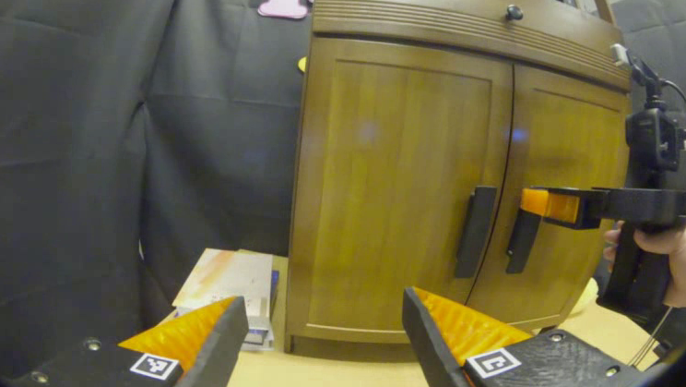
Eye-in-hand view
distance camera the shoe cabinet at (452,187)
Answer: 41.8 centimeters, roughly.
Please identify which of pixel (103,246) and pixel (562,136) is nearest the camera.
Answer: pixel (562,136)
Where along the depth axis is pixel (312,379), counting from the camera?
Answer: It's roughly 47.5 centimeters from the lens.
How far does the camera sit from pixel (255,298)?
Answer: The depth is 54.1 centimeters.
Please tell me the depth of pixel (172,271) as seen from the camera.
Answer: Around 92.0 centimeters.
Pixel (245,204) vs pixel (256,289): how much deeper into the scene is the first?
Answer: Just about 37.5 centimeters.
